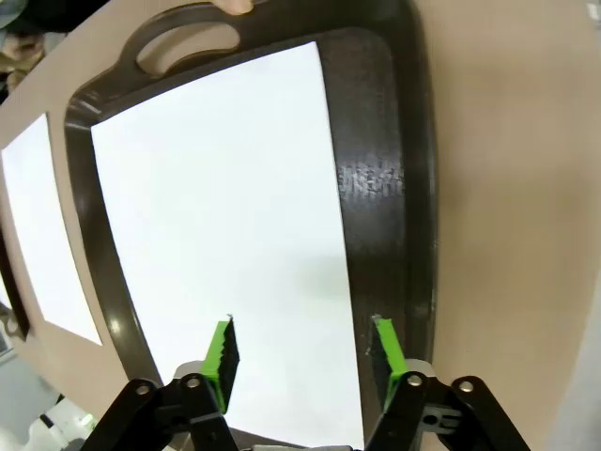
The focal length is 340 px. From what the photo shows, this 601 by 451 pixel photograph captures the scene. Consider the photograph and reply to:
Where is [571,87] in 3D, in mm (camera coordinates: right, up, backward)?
(134, 73, -117)

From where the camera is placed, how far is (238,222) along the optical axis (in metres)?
0.210

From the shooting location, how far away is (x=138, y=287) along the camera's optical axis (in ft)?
0.911

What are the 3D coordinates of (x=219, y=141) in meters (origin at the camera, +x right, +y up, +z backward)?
(-0.050, 0.057, -0.198)

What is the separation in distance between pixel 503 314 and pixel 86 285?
1.319 ft

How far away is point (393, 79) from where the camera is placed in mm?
149

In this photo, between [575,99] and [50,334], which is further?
[50,334]

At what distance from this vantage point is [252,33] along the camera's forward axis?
0.526 ft

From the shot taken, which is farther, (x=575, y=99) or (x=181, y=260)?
(x=181, y=260)

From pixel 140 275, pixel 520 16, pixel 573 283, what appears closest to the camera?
pixel 520 16

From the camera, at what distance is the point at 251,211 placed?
203mm

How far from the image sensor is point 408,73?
0.459ft

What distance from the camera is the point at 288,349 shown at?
224 mm

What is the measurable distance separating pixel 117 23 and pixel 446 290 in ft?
1.042

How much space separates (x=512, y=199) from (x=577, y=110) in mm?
61

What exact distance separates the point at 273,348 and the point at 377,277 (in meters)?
0.095

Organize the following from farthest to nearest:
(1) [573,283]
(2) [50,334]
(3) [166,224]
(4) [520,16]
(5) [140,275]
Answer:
(2) [50,334] > (5) [140,275] > (3) [166,224] > (1) [573,283] > (4) [520,16]

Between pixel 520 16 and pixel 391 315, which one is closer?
pixel 520 16

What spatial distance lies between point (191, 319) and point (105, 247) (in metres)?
0.107

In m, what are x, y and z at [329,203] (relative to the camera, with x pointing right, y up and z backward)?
(0.015, 0.017, -0.181)

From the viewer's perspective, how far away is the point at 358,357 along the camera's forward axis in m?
0.203

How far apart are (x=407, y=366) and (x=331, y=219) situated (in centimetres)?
9.5

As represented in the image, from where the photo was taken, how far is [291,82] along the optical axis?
0.169 meters
